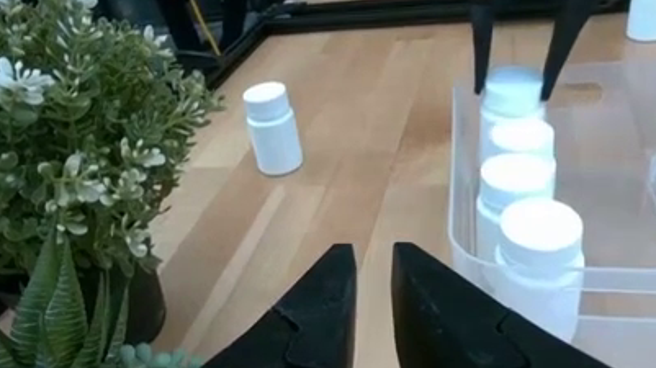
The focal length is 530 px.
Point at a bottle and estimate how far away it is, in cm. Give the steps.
Position in the image: (267, 107)
Opposite edges: (263, 84), (282, 174)
Apparent span = √((282 - 263)² + (174 - 84)²) = 92 px
Physical span ≈ 7.8 cm
Distance from the camera = focal length × physical span / apparent span = 530 × 7.8 / 92 = 44.9 cm
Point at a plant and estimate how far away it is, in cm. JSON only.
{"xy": [2, 113], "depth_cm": 21.3}
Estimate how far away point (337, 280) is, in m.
0.085
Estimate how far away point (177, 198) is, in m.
0.462
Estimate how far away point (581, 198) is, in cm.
37.1
